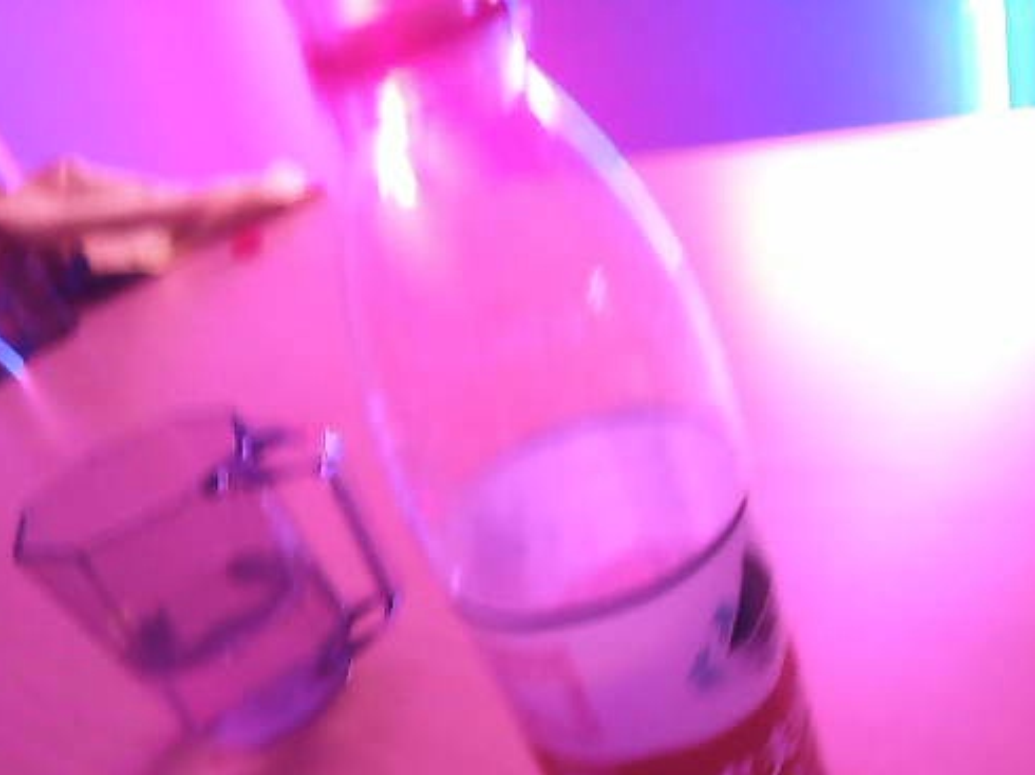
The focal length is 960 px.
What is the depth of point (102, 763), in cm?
37.6
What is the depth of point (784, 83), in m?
1.855
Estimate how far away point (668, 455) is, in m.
0.151
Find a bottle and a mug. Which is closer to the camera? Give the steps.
Bottle: at (590, 528), depth ≈ 15.1 cm
Mug: at (199, 569), depth ≈ 31.4 cm
Compare the depths: 15.1 < 31.4
Closer to the camera: bottle
